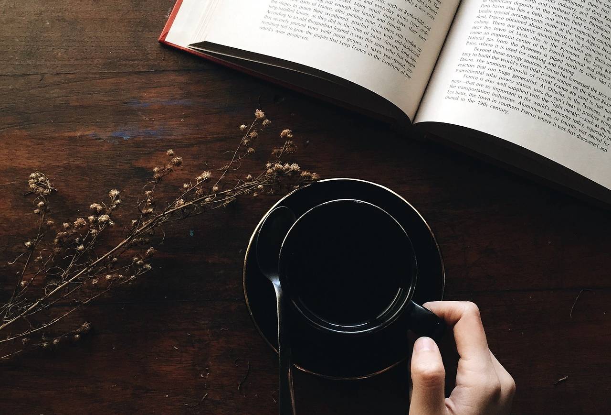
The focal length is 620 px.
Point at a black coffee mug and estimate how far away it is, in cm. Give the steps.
Location: (353, 270)
Endpoints: (292, 227), (441, 333)
Size in pixels = √((441 − 292)² + (333 − 227)²) = 183 px
True size ≈ 12.7 cm
Depth = focal length × true size / size in pixels = 620 × 12.7 / 183 = 43.0 cm
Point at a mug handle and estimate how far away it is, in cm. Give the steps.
Location: (425, 322)
Endpoints: (407, 308), (442, 334)
Size in pixels = √((442 − 407)² + (334 − 308)²) = 44 px
True size ≈ 2.8 cm
Depth = focal length × true size / size in pixels = 620 × 2.8 / 44 = 39.5 cm
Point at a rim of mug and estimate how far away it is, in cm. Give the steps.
Location: (385, 314)
Endpoints: (286, 233), (397, 316)
Size in pixels = √((397 − 286)² + (316 − 233)²) = 139 px
True size ≈ 9.2 cm
Depth = focal length × true size / size in pixels = 620 × 9.2 / 139 = 41.0 cm
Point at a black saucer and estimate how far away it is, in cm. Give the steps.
Location: (336, 345)
Endpoints: (307, 371), (392, 191)
Size in pixels = √((392 − 307)² + (371 − 191)²) = 199 px
True size ≈ 14.5 cm
Depth = focal length × true size / size in pixels = 620 × 14.5 / 199 = 45.2 cm
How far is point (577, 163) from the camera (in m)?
0.46
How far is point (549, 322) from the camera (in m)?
0.49
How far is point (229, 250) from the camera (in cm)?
49.5
